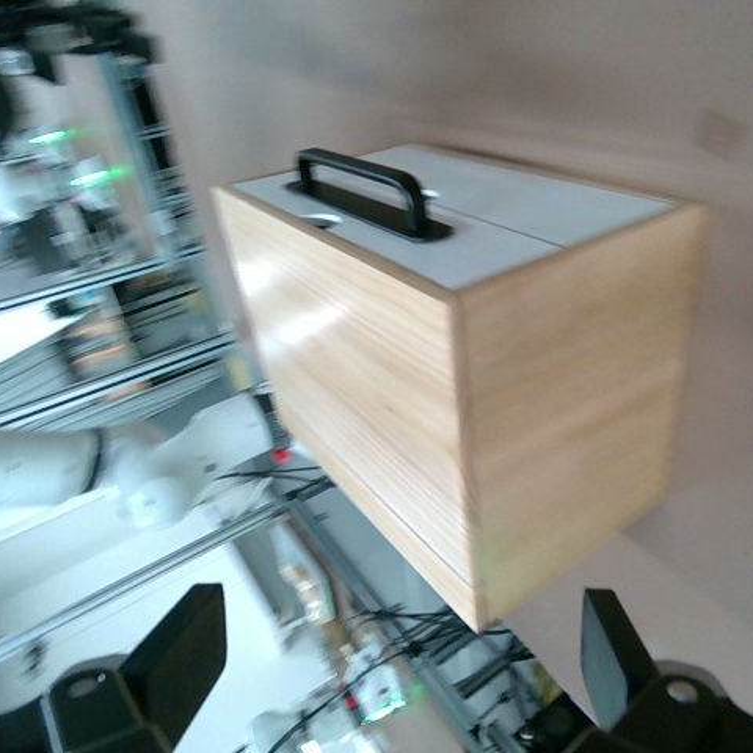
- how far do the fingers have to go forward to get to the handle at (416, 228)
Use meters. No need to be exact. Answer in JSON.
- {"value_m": 0.20}
